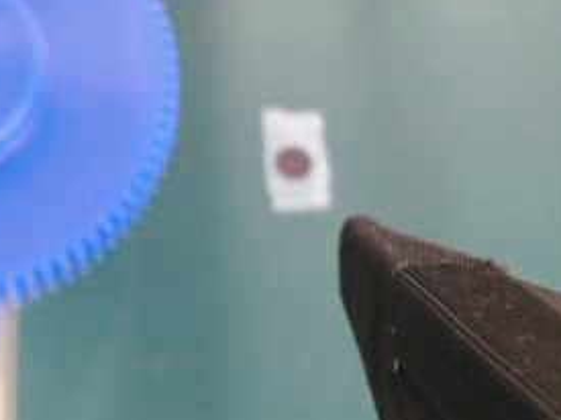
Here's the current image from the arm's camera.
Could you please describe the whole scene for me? A blue round object with a toothed edge is partly in view at the upper left, over a blurry green surface. A small white piece with a dark reddish-brown dot lies near the middle. A dark, pointed object, probably part of the gripper, reaches in from the lower right.
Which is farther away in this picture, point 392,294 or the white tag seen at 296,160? white tag seen at 296,160
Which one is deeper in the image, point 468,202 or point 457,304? point 468,202
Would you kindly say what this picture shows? It shows a blurry close view of a green surface with a blue toothed disc, a small white piece marked with a dark dot, and a dark pointed tip.
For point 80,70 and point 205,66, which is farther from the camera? point 205,66
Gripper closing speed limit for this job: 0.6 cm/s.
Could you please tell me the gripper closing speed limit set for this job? 0.6 cm/s
